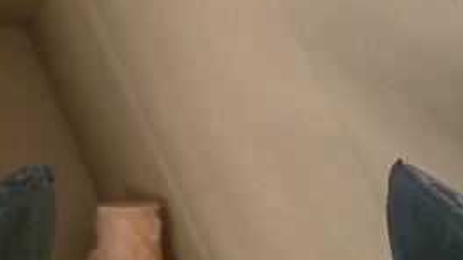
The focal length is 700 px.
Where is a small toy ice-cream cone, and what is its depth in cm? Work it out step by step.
Pixel: (126, 255)
Opposite edges: (89, 257), (163, 257)
Span in pixels = 163 - 89 = 74 px
Actual span ~ 2.8 cm
Depth = focal length * actual span / span in pixels = 700 * 2.8 / 74 = 26.5 cm
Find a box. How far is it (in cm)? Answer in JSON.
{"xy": [242, 27], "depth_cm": 22.9}
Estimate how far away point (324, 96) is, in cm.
21.2
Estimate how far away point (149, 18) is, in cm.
26.0
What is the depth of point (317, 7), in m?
0.207
